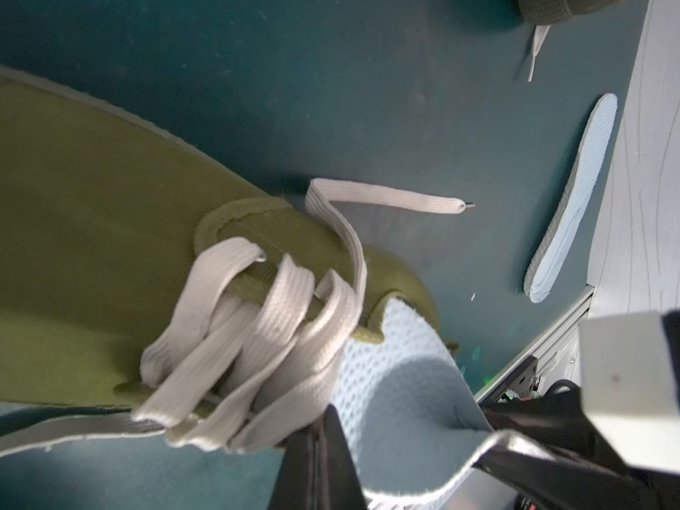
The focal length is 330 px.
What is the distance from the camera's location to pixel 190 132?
0.139 metres

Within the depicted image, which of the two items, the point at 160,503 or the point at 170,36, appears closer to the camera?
the point at 170,36

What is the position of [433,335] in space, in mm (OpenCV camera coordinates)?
(44, 36, 166)

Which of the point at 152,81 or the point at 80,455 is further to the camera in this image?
the point at 80,455

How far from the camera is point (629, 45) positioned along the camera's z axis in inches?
16.10

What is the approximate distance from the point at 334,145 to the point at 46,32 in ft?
0.422

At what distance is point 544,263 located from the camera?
40.3 cm

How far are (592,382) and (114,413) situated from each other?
197mm

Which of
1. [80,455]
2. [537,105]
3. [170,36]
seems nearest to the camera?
[170,36]

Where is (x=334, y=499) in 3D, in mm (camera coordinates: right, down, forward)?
(-1, 45, 67)

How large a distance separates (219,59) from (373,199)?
0.119 meters

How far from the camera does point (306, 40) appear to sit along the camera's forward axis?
0.159 meters

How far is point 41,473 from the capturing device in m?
0.140

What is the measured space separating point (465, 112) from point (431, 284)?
130 millimetres

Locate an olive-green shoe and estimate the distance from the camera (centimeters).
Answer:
(59, 242), 9.6 centimeters

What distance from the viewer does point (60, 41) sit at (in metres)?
0.104

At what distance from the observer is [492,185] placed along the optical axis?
0.307m

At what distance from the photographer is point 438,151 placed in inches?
9.70
